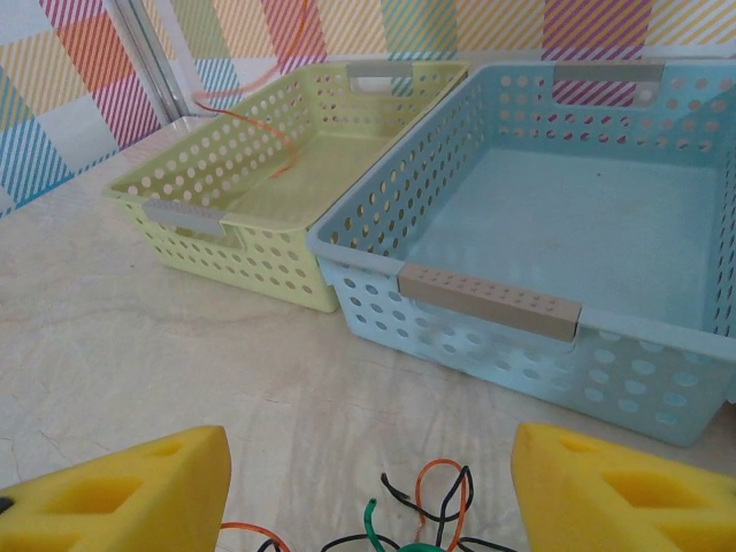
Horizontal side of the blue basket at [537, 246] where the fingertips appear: left
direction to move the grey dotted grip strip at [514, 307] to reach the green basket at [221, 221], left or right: left
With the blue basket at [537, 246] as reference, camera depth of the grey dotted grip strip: closer.
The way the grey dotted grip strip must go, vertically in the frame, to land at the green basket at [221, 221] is up.
